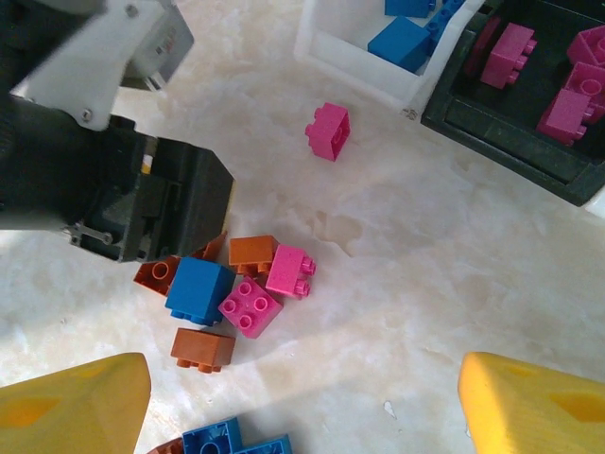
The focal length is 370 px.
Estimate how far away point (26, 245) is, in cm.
33.1
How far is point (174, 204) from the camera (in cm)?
18.7
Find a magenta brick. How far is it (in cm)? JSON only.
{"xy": [515, 44], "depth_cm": 27.0}
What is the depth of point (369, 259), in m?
0.275
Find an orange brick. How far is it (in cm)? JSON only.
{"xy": [204, 350], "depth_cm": 24.3}
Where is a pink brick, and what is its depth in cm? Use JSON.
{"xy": [249, 306], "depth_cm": 26.1}
